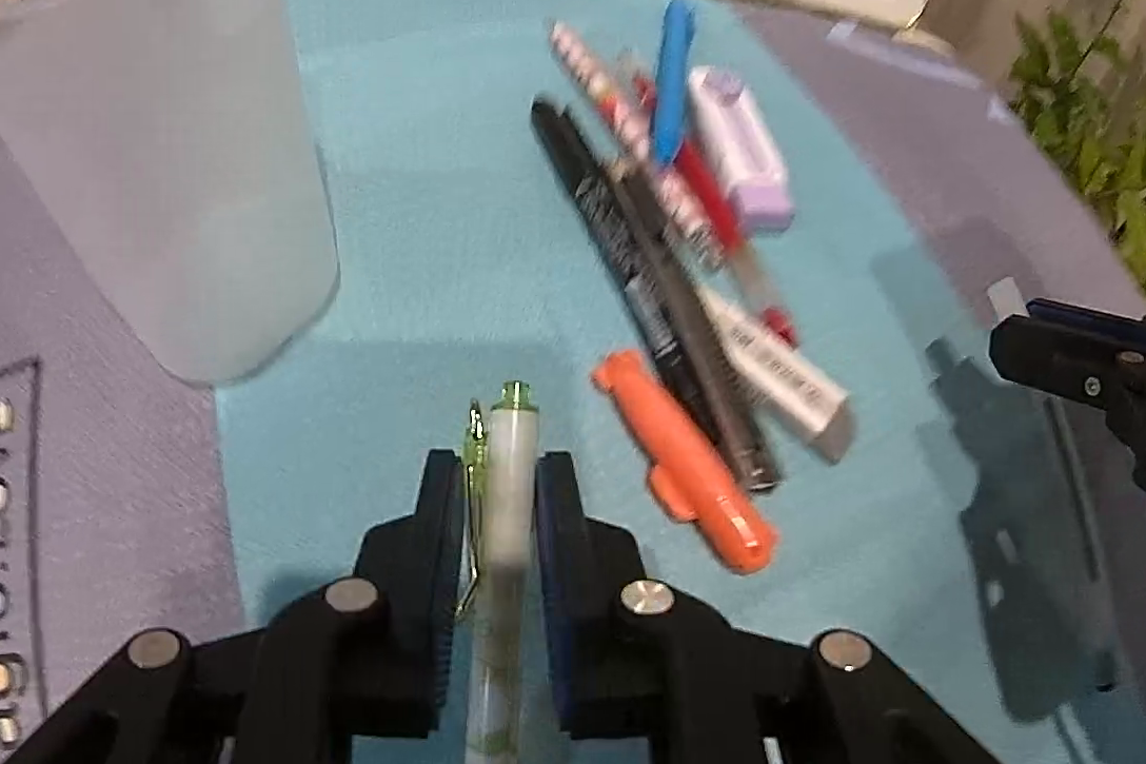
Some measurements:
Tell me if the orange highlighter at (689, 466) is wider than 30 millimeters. no
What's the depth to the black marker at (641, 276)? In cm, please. Somewhere near 18.4 centimeters.
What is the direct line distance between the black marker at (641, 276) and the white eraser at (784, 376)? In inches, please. It's about 2.0 inches.
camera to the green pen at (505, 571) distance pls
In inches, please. It's 4.6 inches away.
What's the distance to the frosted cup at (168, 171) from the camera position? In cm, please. Maybe 10.9 centimeters.
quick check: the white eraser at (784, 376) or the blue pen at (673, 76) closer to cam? It looks like the white eraser is nearer.
